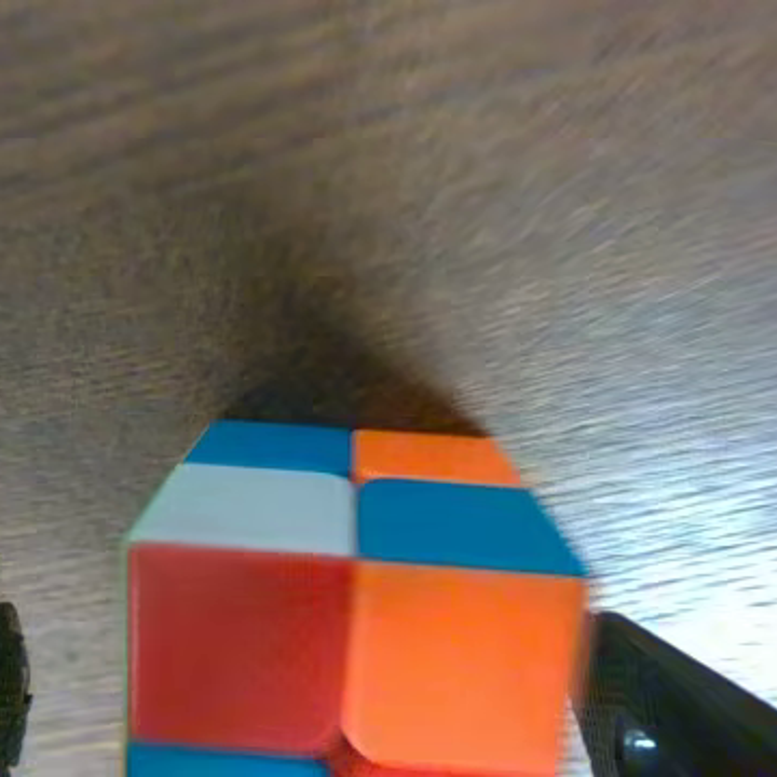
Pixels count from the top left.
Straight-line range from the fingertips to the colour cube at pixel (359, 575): 3 centimeters.
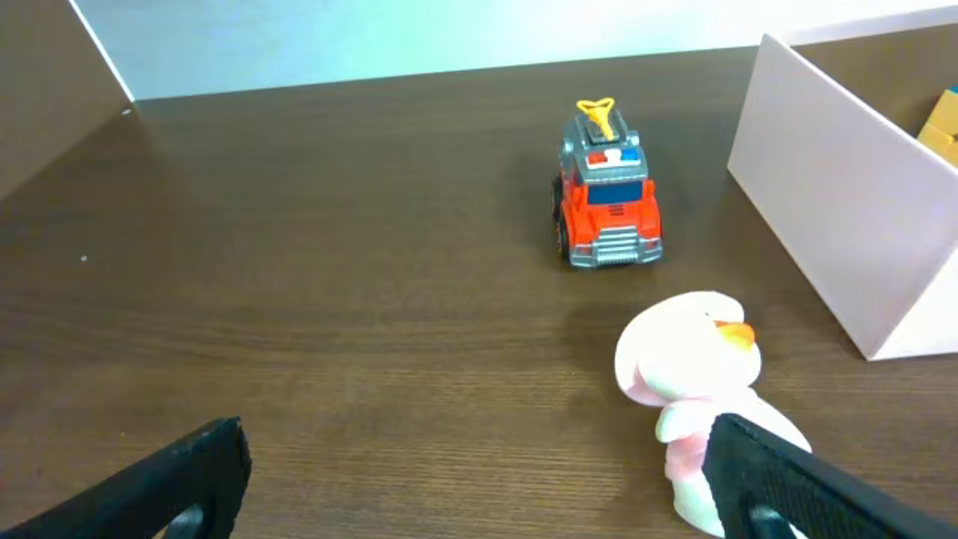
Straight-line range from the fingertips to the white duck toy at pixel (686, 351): 15 centimeters.
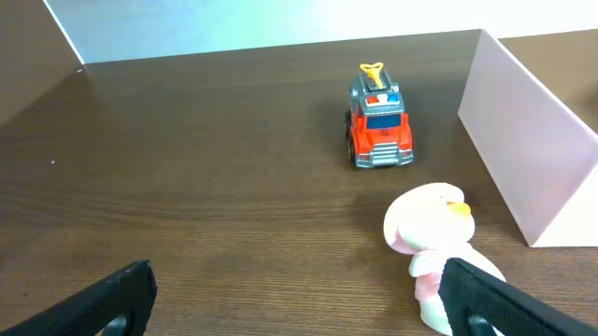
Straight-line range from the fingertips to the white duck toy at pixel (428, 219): 15 centimeters.
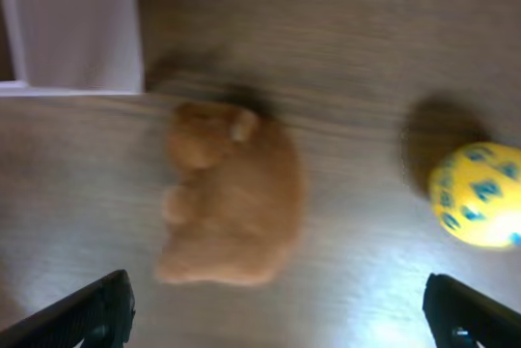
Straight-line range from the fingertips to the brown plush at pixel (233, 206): 8 centimeters.
